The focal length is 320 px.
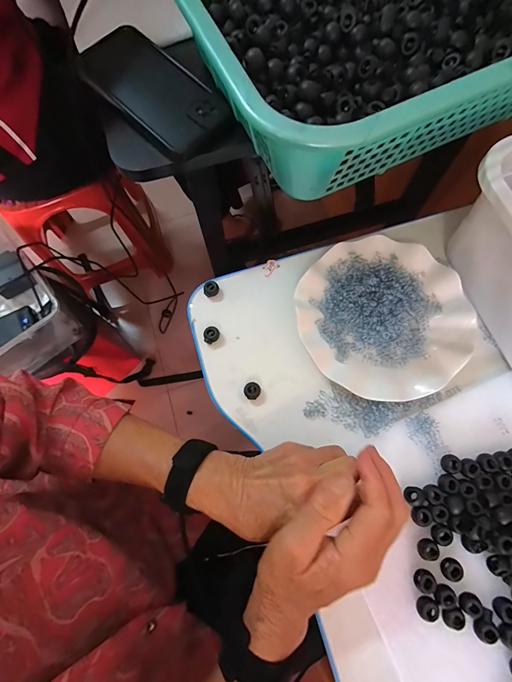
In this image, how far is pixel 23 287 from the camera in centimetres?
71.8

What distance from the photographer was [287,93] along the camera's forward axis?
0.26 m

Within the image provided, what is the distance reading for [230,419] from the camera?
13.62 inches

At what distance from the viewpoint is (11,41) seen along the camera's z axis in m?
0.50

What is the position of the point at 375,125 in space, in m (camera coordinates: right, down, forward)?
(0.074, -0.132, 0.200)

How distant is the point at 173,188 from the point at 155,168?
89.7 centimetres

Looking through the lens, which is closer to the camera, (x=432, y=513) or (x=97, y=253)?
(x=432, y=513)

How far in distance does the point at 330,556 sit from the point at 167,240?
1193 mm

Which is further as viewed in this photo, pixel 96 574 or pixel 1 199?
pixel 1 199

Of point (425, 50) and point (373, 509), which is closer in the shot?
point (373, 509)

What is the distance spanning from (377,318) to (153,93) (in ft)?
1.07

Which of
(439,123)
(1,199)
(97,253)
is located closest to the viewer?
(439,123)

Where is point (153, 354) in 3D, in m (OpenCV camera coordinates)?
(-0.326, 0.044, 1.035)

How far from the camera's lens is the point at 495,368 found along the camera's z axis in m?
0.35

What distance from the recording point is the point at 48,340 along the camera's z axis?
27.13 inches

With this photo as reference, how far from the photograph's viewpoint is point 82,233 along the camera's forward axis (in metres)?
1.18

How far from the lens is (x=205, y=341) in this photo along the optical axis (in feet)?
1.20

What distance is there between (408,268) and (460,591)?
31.7 cm

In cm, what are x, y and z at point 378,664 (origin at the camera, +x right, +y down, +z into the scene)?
(10.8, 28.4, 28.5)

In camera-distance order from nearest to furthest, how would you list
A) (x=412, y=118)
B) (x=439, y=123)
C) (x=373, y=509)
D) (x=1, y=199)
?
(x=412, y=118)
(x=373, y=509)
(x=439, y=123)
(x=1, y=199)

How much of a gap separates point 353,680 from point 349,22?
57.9 cm

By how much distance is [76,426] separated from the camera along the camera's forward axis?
0.955 feet

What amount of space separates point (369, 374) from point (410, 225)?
208mm
